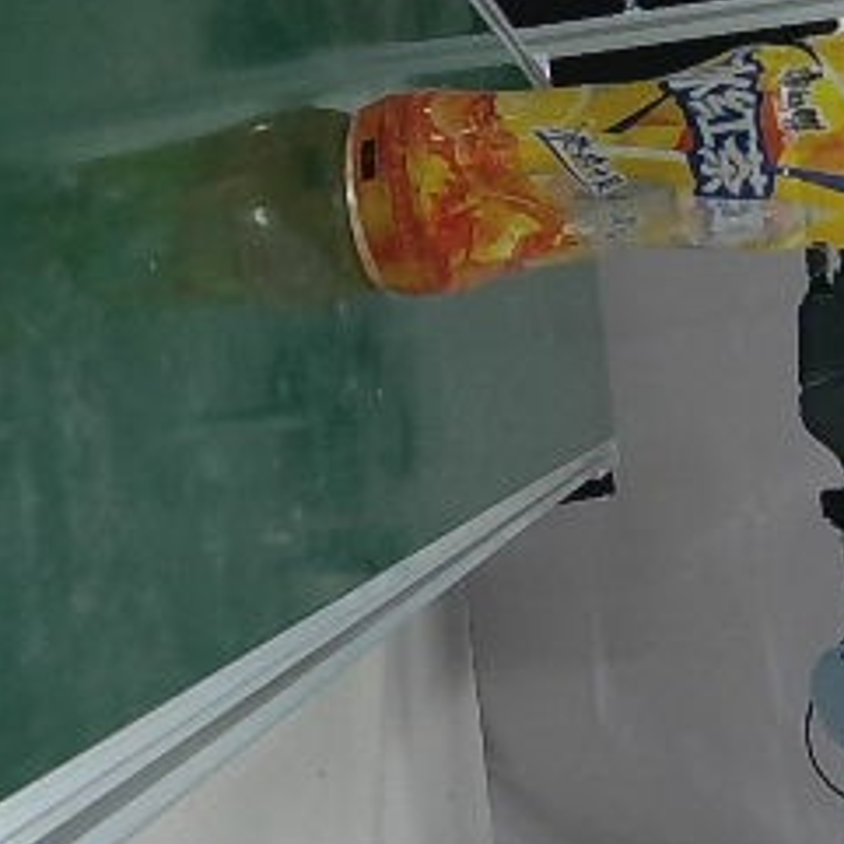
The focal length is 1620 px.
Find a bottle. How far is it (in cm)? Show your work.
Pixel: (842, 138)
Edge pixels: (698, 69), (718, 247)
Size in pixels = sqrt((718 - 698)**2 + (247 - 69)**2) = 179 px
Real size ~ 5.8 cm
Distance = focal length * real size / size in pixels = 1620 * 5.8 / 179 = 52.5 cm
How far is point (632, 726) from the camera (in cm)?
162.3
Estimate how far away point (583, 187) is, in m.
0.518
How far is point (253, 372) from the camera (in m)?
0.382
